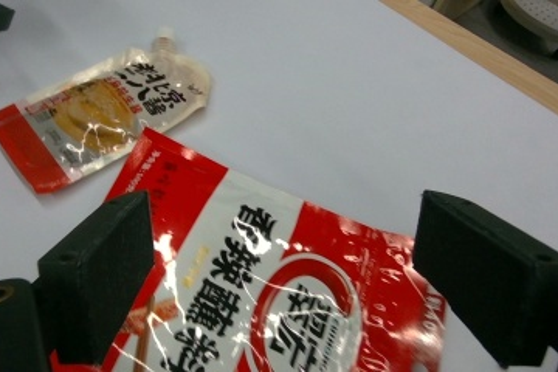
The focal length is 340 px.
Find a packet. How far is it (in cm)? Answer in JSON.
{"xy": [70, 127], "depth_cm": 23.6}
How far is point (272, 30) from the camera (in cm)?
34.6
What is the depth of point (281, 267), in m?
0.210
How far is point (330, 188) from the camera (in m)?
0.250
